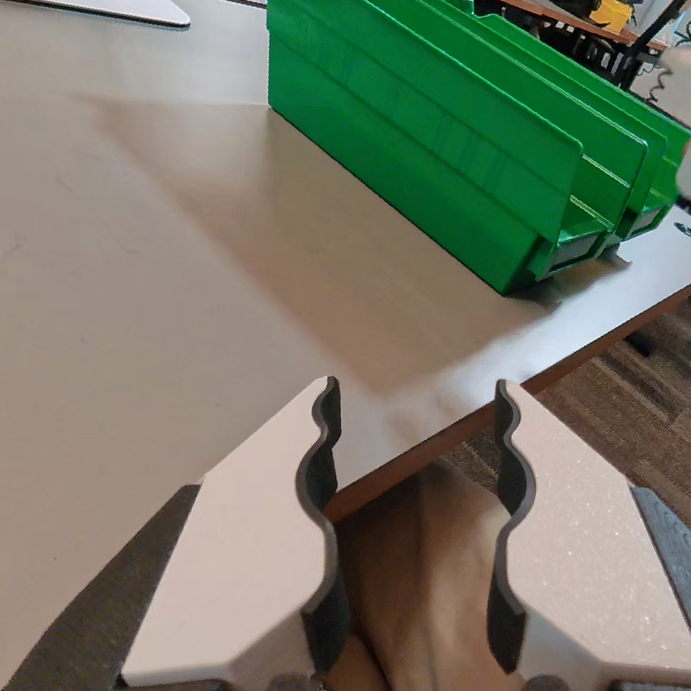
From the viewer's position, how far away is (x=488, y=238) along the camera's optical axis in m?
0.330

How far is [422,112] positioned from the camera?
0.341 meters

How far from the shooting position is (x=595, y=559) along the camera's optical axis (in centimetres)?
6.7

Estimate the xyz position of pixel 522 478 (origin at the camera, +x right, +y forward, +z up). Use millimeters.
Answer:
(35, 91, -27)

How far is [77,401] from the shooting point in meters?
0.195

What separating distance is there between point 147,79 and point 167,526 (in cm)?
42.2

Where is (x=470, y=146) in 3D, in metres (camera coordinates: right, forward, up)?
(0.081, 0.320, 0.117)

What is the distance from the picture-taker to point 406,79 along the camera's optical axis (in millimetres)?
343

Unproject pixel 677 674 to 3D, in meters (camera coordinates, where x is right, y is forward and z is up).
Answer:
(0.041, 0.050, -0.041)

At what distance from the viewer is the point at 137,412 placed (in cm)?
19.7

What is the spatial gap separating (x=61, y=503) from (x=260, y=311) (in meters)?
0.125

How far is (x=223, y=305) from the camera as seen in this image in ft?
0.843

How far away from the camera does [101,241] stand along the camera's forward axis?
271 millimetres

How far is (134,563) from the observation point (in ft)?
0.256
